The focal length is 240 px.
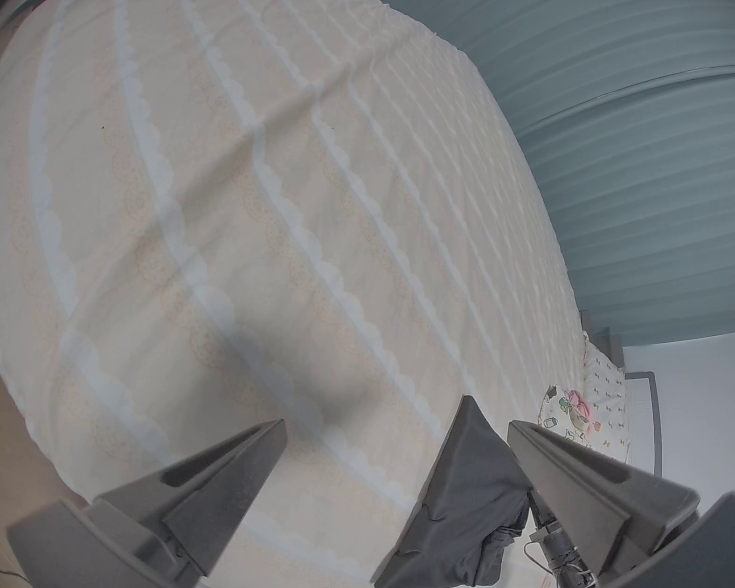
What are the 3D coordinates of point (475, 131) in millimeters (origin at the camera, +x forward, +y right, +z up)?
(477, 244, 390)

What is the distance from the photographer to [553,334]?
22.51 inches

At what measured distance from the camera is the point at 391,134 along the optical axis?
0.263m

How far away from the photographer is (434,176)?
0.302 meters

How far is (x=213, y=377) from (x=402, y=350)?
148mm

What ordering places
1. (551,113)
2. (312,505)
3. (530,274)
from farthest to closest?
(551,113) > (530,274) > (312,505)

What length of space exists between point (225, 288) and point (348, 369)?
100mm

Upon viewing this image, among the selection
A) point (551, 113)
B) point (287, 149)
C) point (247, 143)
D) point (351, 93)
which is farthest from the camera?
point (551, 113)

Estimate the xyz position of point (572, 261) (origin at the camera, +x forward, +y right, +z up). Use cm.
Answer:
(121.5, 129.4, 23.1)

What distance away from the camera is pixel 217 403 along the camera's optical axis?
0.117 meters

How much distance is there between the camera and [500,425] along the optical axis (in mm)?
299

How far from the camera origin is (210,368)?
0.120 meters

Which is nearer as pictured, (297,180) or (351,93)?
(297,180)

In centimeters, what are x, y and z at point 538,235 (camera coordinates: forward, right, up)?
(65.7, 54.6, 19.8)

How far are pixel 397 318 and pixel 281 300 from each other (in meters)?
0.102

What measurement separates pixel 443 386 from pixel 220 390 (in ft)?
0.667

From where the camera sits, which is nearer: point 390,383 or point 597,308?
point 390,383

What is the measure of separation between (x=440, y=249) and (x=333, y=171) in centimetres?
14.8

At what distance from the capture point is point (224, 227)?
0.140 metres

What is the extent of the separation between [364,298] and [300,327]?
0.197 ft

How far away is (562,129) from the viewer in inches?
35.25

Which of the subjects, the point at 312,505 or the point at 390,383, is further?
the point at 390,383

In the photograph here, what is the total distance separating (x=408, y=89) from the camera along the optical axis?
321mm
